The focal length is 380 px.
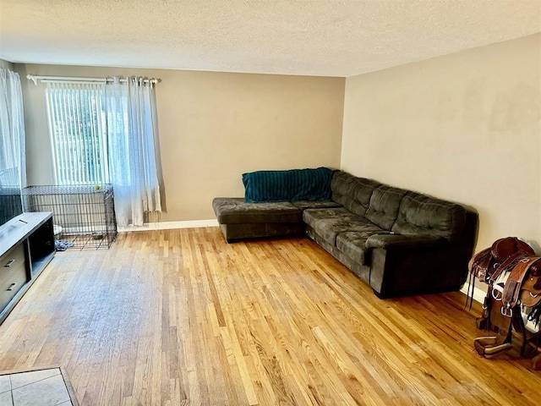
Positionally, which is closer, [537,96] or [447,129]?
[537,96]

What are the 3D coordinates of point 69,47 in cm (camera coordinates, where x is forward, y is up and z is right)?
(335, 138, -178)

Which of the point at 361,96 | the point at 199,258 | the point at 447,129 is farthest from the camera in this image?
the point at 361,96

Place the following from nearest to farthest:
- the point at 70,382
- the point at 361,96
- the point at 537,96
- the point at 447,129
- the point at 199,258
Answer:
the point at 70,382, the point at 537,96, the point at 447,129, the point at 199,258, the point at 361,96

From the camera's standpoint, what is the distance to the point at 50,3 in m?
2.06

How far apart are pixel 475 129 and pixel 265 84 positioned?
2.85 metres

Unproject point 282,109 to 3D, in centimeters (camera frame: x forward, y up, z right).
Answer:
(530, 131, 17)

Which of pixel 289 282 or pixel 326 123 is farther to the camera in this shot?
pixel 326 123

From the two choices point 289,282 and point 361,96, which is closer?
point 289,282

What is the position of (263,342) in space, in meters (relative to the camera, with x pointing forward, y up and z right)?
(2.64, -0.97, -0.05)

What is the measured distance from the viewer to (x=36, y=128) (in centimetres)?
462

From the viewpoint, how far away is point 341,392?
2164 millimetres

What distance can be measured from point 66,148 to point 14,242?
1983mm

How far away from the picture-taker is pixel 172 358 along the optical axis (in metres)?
2.43

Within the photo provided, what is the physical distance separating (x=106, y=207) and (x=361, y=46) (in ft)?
11.7

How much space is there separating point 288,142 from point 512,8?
139 inches

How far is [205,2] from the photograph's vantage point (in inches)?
79.5

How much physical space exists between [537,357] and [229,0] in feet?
9.23

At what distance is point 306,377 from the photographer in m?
2.28

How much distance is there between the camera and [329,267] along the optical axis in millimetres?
4000

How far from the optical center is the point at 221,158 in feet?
17.2

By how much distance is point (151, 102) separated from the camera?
4.83 metres

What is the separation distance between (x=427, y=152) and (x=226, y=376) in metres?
2.87
